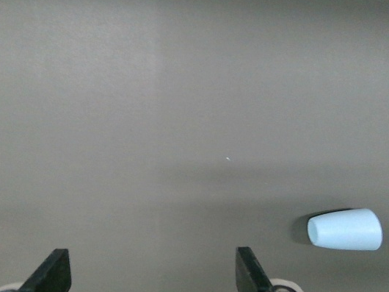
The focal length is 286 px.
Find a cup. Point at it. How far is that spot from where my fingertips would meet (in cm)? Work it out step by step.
Where the fingertips would meet: at (154, 266), depth ≈ 16.4 cm
Cup: at (346, 230), depth ≈ 51.9 cm
Ahead = object depth − fingertip depth = 51.9 − 16.4 = 35.5 cm
Right of the fingertips ≈ 33.1 cm
Down from the fingertips ≈ 7.0 cm
Total distance = √(ahead² + right² + down²) = √(35.5² + 33.1² + 7.0²) = 49.0 cm
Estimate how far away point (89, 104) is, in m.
0.517
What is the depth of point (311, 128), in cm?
53.7
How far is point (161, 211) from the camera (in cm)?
56.2
